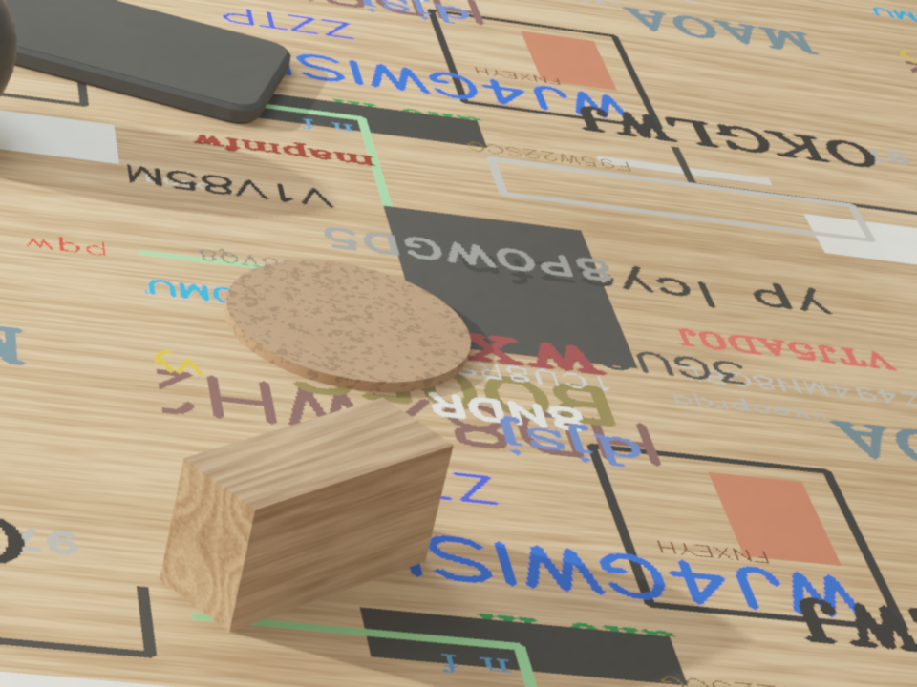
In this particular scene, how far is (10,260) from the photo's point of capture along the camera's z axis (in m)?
1.09

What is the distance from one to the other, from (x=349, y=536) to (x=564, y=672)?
75mm

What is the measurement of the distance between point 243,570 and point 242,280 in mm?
219

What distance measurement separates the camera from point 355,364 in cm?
107.3

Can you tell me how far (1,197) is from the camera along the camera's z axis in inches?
44.77

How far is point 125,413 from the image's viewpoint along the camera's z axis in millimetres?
1019

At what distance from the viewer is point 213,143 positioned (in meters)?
1.22

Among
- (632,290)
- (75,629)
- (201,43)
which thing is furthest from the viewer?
(201,43)

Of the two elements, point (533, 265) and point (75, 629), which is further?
point (533, 265)

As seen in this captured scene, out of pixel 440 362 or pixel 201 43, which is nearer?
pixel 440 362

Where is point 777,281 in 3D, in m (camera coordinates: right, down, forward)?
(0.122, -0.024, 1.215)

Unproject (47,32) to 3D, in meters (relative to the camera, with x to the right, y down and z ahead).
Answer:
(-0.162, -0.123, 1.256)

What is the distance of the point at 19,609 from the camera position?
907 millimetres

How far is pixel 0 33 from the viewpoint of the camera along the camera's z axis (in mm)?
1144

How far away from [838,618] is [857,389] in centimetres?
16.5

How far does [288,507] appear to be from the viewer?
2.992ft

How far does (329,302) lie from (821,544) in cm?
19.5
